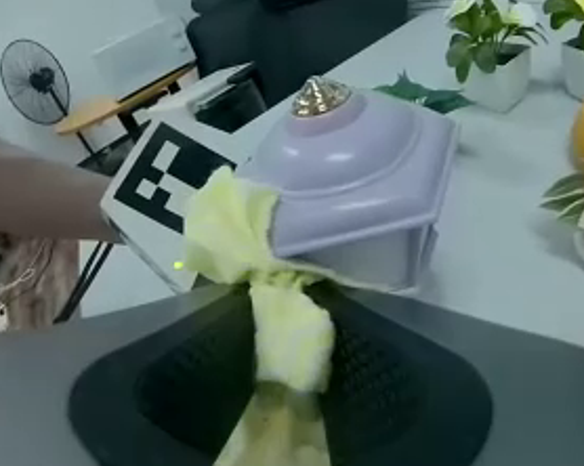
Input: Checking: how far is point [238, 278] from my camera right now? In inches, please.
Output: approx. 4.4 inches
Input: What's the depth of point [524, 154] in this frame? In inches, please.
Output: approx. 10.9 inches
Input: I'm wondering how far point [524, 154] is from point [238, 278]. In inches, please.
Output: approx. 12.3 inches
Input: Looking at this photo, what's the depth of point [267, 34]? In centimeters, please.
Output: approx. 89.2 centimeters
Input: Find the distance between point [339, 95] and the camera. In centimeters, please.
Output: approx. 8.8 centimeters
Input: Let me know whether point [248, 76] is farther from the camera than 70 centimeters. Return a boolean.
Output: true
